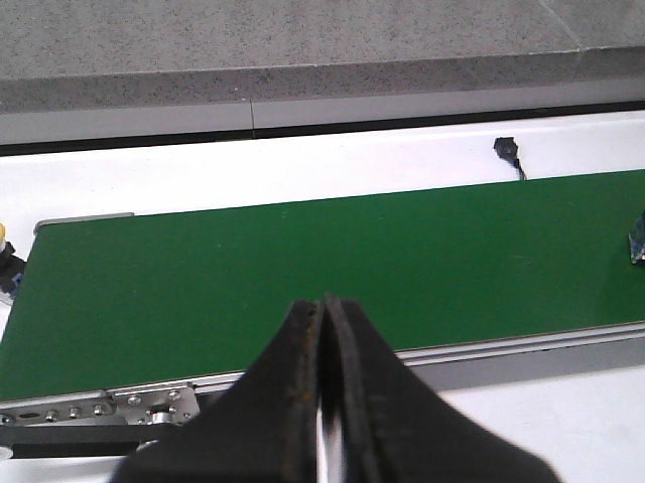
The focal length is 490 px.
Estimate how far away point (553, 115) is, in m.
0.629
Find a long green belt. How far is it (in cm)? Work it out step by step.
Location: (139, 299)
Edges: (11, 314), (625, 241)
Size in pixels = √((625 − 11)² + (314 − 241)²) = 618 px
Real size ≈ 46.3 cm
Distance from the camera = focal length × real size / size in pixels = 490 × 46.3 / 618 = 36.7 cm
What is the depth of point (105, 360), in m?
0.323
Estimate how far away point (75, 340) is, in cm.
33.3
